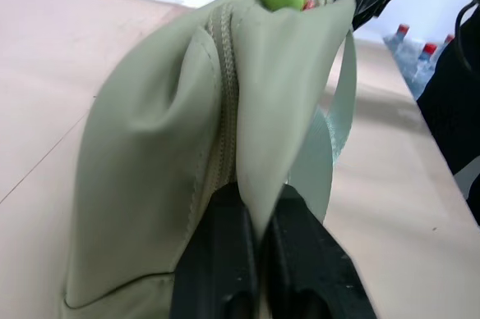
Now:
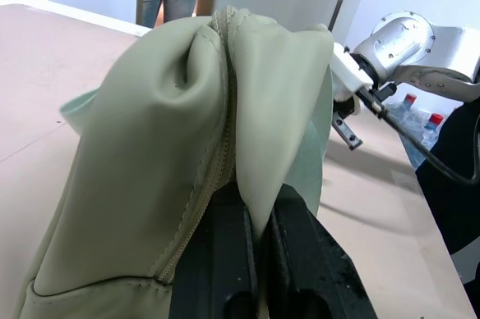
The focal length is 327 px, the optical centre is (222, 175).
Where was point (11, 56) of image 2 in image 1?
[25, 36]
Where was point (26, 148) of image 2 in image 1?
[78, 126]
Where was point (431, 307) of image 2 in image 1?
[441, 221]
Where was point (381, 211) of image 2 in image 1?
[392, 146]
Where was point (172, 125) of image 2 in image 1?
moved
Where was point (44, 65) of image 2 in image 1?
[59, 41]
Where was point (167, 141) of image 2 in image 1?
moved
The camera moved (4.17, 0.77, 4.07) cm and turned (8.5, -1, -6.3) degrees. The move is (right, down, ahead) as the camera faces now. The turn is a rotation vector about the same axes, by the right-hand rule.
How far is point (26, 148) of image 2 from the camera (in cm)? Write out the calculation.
Same point in image 1: (78, 126)
Lens distortion: small
With the camera's turn undone = (78, 126) rotated by (-8.5, 1, 6.3) degrees = (90, 160)
Parallax in x = 90 - 26 = 64 px
Pixels from centre = 90 - 222 = -132 px
Depth = (focal length * move right - pixels from centre * move ahead) / parallax = (327 * 4.17 - (-132) * 4.07) / 64 = (1363.59 - (-537.24)) / 64 = 1900.83 / 64 = 29.7 cm
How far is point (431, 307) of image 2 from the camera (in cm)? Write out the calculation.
Same point in image 1: (441, 221)
Lens distortion: small
With the camera's turn undone = (441, 221) rotated by (-8.5, 1, 6.3) degrees = (449, 298)
Parallax in x = 449 - 431 = 18 px
Pixels from centre = 449 - 222 = 227 px
Depth = (focal length * move right - pixels from centre * move ahead) / parallax = (327 * 4.17 - 227 * 4.07) / 18 = (1363.59 - 923.89) / 18 = 439.7 / 18 = 24.4 cm
